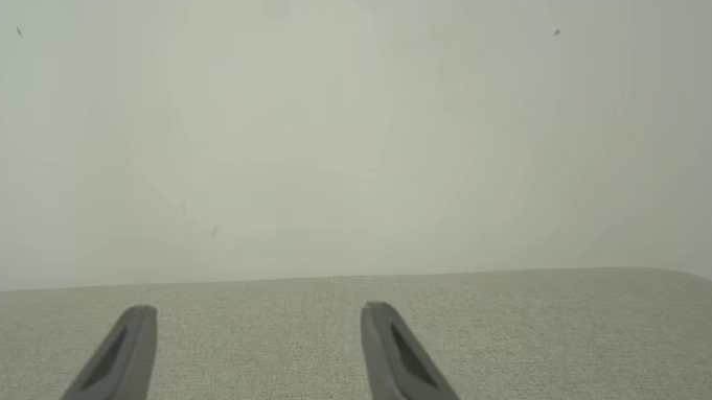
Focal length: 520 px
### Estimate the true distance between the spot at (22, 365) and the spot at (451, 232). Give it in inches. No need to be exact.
19 inches

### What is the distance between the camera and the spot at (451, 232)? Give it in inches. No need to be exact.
25 inches

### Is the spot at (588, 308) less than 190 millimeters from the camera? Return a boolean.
False

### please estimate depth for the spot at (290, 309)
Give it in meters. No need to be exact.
0.40 meters

